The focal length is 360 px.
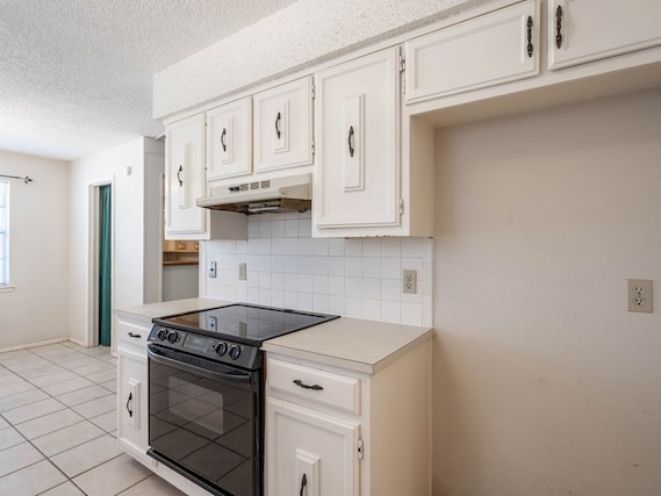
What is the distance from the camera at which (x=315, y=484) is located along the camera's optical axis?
4.52 feet

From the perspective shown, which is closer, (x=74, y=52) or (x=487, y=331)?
(x=487, y=331)

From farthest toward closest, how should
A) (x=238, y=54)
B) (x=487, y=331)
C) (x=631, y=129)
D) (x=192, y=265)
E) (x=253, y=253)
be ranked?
(x=192, y=265) → (x=253, y=253) → (x=238, y=54) → (x=487, y=331) → (x=631, y=129)

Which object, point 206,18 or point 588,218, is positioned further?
point 206,18

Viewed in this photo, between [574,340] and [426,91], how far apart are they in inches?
46.6

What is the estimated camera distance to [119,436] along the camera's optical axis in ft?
7.29

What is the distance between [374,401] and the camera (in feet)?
4.23

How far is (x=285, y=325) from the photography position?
185cm

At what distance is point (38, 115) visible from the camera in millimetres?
3248

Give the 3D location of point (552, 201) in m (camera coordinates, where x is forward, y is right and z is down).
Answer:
(1.51, 0.94, -0.20)

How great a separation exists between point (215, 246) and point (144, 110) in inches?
57.8

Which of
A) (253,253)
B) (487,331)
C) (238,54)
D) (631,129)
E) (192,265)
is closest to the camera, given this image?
(631,129)

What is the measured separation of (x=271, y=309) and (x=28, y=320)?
4.19m

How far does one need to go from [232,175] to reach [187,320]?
85 cm

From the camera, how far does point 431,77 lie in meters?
1.45

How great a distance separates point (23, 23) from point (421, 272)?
2.47 meters

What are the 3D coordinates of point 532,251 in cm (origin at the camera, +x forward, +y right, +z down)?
(156, 88, 2)

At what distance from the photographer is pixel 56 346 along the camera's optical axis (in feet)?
15.3

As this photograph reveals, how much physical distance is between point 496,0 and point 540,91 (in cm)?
37

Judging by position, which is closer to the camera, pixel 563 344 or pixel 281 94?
pixel 563 344

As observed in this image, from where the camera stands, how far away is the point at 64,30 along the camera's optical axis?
1998 millimetres

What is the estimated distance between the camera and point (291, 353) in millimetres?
1451

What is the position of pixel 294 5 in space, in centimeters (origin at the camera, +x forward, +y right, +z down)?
(181, -18, -122)
